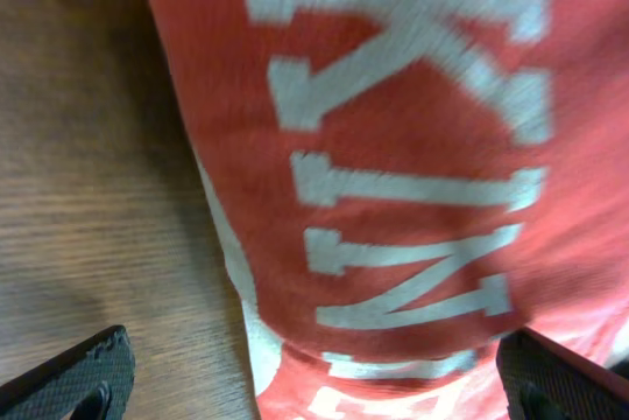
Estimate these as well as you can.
Operator here: in the gripper camera, should I jog up or down to aim at the T-shirt @ (439, 140)?
Answer: up
I need to line up with the T-shirt @ (439, 140). How far sideways in centimeters? Just the number. Positive means right.
Answer: 2.0
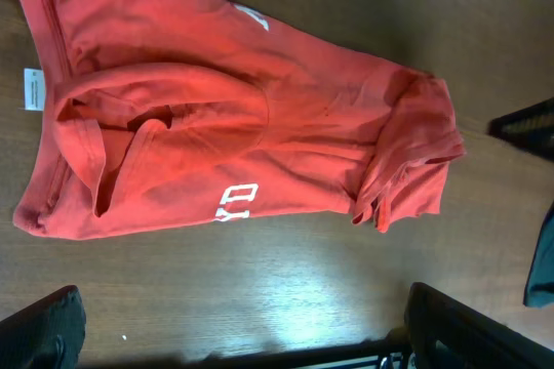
I need to line up with the fabric @ (222, 121). How far sideways in centimeters? Just the number. Count right as positive.
Answer: -2.4
